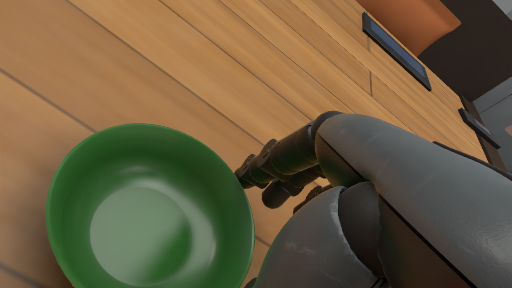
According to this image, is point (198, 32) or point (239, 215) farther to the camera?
point (198, 32)

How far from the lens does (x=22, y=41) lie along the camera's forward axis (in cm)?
21.9

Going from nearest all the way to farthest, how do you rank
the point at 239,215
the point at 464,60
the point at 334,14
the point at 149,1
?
the point at 239,215
the point at 149,1
the point at 334,14
the point at 464,60

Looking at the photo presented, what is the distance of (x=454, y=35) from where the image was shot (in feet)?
7.639

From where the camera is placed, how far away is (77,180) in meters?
0.169

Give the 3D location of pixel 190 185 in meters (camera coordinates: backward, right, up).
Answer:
(-0.216, -0.042, -0.027)

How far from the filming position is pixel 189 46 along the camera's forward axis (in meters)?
0.325

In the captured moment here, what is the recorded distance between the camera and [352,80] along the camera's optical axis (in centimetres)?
53.2

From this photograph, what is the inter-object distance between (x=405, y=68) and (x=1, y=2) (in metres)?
0.746

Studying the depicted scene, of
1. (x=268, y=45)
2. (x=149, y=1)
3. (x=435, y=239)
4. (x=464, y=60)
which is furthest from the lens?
(x=464, y=60)

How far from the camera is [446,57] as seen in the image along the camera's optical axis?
7.970 feet

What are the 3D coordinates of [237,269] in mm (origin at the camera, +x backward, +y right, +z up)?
(-179, -10, -67)

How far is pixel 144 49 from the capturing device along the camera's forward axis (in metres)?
0.284

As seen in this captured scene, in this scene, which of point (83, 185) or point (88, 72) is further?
point (88, 72)

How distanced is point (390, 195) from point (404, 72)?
2.492ft

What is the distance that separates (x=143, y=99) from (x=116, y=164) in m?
0.075

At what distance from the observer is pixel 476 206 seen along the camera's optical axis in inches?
2.43

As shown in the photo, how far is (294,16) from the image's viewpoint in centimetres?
54.0

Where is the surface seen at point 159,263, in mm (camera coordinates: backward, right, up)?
(-183, -52, -65)

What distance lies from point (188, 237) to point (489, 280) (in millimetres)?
171

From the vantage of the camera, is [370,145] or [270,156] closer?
[370,145]

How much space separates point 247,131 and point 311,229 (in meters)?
0.221

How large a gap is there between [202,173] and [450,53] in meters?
2.699
